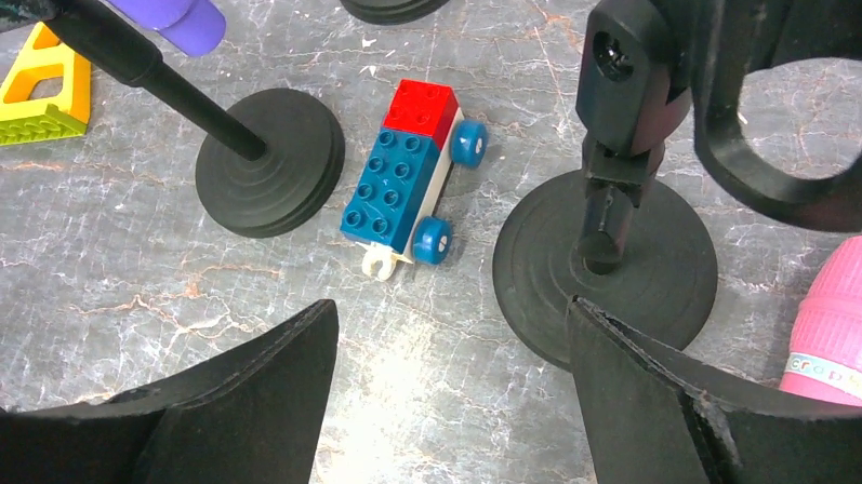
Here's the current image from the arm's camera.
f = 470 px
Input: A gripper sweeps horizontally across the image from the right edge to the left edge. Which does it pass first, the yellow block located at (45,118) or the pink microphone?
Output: The pink microphone.
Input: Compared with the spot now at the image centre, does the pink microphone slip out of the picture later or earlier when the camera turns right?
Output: Later.
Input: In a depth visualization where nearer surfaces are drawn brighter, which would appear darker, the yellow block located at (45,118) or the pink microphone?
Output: The yellow block.
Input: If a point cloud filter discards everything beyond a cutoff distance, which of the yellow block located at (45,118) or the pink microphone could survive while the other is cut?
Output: The pink microphone.
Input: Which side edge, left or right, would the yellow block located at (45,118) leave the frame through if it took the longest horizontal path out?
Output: Right.
